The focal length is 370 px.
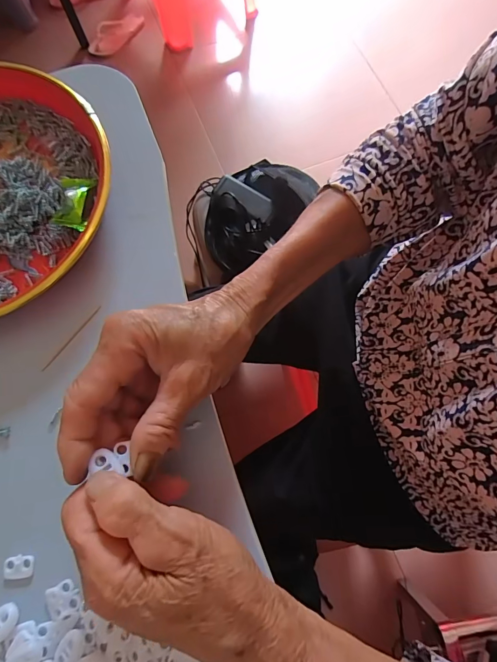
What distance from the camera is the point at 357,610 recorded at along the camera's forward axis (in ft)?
2.733

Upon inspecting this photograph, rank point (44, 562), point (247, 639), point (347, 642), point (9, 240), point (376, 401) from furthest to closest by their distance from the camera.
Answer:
point (376, 401) > point (9, 240) > point (44, 562) > point (347, 642) > point (247, 639)

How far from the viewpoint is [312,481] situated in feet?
1.566

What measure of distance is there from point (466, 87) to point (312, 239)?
0.453 ft

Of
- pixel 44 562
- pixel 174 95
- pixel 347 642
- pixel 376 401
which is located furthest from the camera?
pixel 174 95

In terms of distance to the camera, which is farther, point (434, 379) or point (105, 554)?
point (434, 379)

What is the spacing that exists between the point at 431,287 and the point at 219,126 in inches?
54.31

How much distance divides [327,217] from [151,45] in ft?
5.123

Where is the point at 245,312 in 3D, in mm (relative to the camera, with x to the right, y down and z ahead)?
(-2, -11, 224)

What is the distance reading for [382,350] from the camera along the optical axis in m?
0.354

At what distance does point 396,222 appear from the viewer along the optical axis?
296 millimetres

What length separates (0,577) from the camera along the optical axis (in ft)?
0.746

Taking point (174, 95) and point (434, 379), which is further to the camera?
point (174, 95)

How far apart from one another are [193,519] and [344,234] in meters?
0.216

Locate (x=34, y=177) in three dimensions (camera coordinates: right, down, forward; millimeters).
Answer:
(-172, -124, 296)

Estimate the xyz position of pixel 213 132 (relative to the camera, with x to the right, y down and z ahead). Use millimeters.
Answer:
(-134, -756, 1403)

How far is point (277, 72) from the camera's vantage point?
146.5 cm

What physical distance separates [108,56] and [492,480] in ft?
5.780

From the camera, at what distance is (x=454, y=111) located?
249 mm

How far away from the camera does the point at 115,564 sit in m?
0.163

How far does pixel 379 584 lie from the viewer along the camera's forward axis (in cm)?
87.0

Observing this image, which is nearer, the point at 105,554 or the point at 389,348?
the point at 105,554

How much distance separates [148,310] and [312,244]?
4.85 inches
